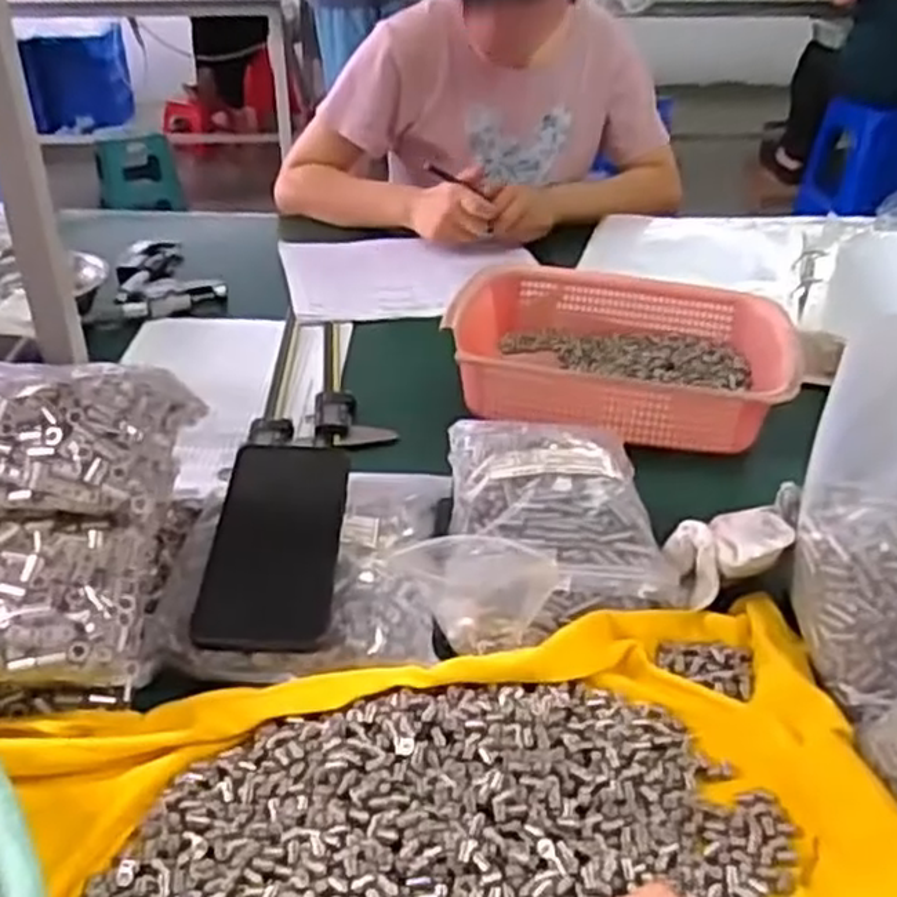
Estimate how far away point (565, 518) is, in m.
0.62
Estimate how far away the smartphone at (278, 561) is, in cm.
57.3
